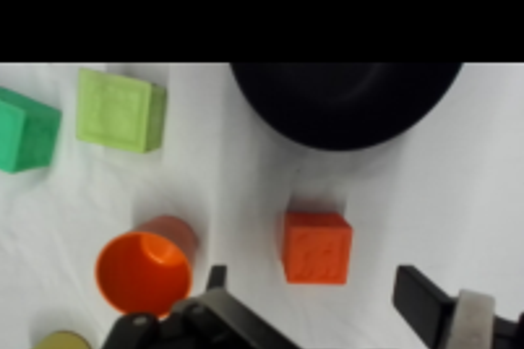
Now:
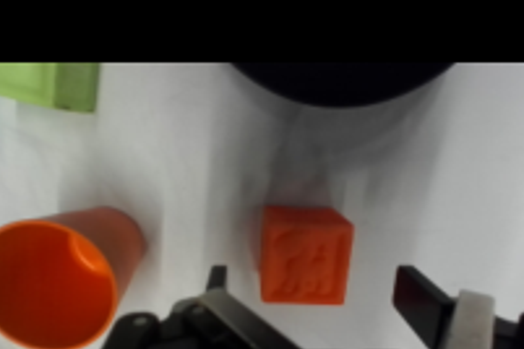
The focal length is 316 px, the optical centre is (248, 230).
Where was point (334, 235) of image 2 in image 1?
[338, 235]
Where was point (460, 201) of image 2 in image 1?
[433, 205]
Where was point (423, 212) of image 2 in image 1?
[406, 213]
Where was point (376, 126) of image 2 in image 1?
[368, 151]
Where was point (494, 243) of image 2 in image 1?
[460, 235]
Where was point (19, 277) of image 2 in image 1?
[117, 269]
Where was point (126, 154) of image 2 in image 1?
[183, 177]
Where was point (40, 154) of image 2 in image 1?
[120, 179]
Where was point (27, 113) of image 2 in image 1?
[111, 149]
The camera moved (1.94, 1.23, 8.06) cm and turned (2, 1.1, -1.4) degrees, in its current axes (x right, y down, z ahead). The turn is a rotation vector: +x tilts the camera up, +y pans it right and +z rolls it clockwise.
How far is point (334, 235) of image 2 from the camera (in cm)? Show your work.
In image 1: (338, 235)
Lens distortion: small
Without the rotation = (338, 235) rotated by (-2, -1.1, 1.4) degrees = (331, 248)
Shift in y = 248 - 235 = 13 px
Pixels from centre = 248 - 230 = 18 px
Depth = (focal length * move down - pixels from centre * move ahead) / shift = (316 * 1.23 - 18 * 8.06) / 13 = (388.68 - 145.08) / 13 = 243.6 / 13 = 18.7 cm
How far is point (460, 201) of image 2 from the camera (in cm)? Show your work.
In image 1: (433, 205)
Lens distortion: small
Without the rotation = (433, 205) rotated by (-2, -1.1, 1.4) degrees = (425, 221)
Shift in x = 425 - 460 = -35 px
Pixels from centre = 425 - 248 = 177 px
Depth = (focal length * move right - pixels from centre * move ahead) / shift = (316 * 1.94 - 177 * 8.06) / (-35) = (613.04 - 1426.62) / (-35) = -813.58 / (-35) = 23.2 cm
